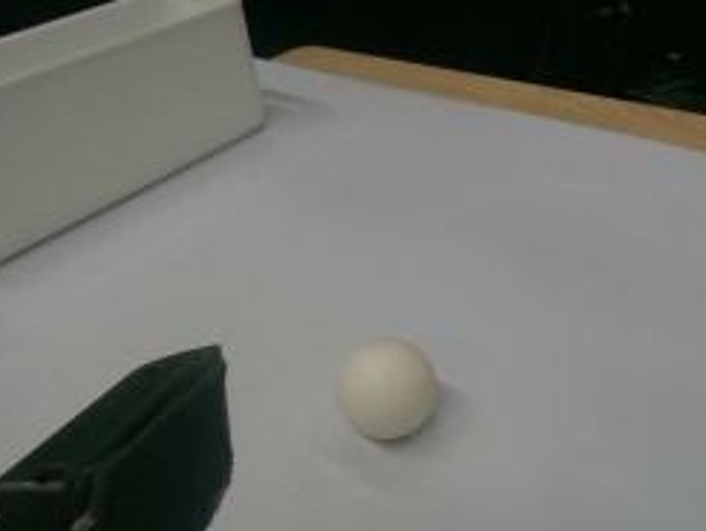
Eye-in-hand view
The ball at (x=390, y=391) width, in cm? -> 4.0
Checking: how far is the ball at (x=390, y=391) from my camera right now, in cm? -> 23.2
